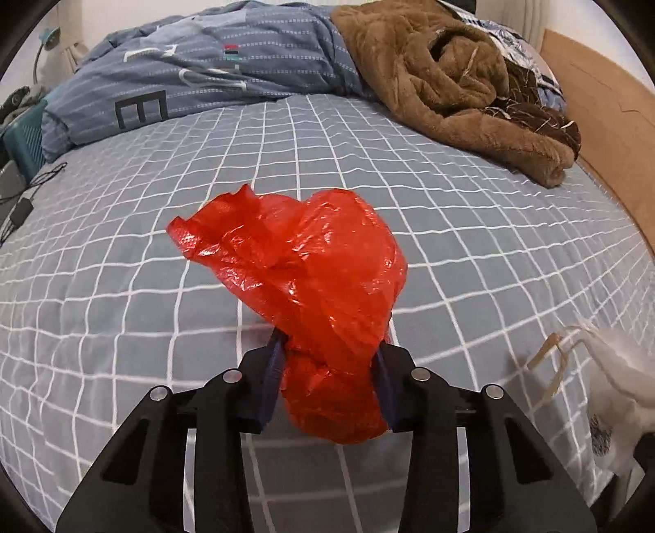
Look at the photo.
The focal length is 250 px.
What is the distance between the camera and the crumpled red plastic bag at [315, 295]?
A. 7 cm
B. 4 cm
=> A
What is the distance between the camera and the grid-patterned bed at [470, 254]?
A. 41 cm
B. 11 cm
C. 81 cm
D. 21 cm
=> D
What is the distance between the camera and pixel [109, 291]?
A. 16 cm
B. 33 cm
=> A
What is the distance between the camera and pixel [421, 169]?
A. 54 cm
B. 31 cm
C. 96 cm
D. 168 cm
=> B
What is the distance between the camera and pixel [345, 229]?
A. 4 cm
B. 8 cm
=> B
